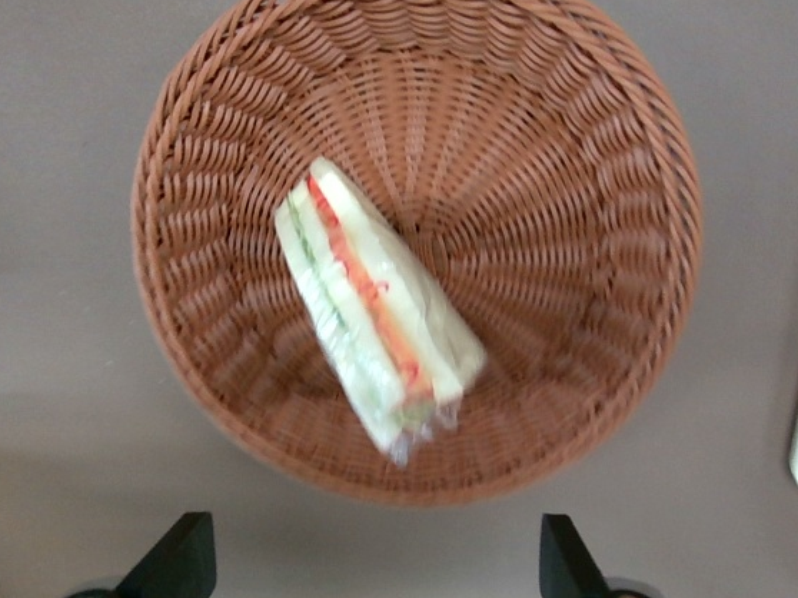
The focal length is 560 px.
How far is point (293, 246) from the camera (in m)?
0.29
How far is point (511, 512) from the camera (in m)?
0.41
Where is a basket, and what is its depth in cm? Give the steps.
Position in the image: (502, 122)
Edge pixels: (135, 248), (698, 248)
Apparent size = 698 − 135 = 563 px
Physical size ≈ 28.7 cm
Distance = focal length × physical size / apparent size = 560 × 28.7 / 563 = 28.5 cm
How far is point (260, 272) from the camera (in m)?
0.33
